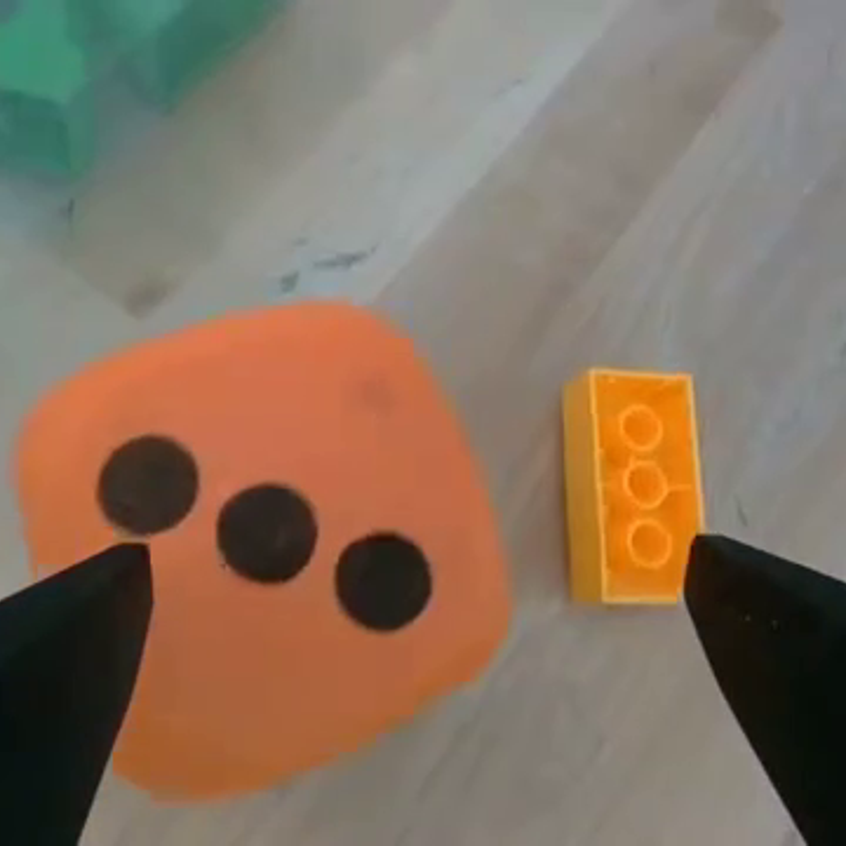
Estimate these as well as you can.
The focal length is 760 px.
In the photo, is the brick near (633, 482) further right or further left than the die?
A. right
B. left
A
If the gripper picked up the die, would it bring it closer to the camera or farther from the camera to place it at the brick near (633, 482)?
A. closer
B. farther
B
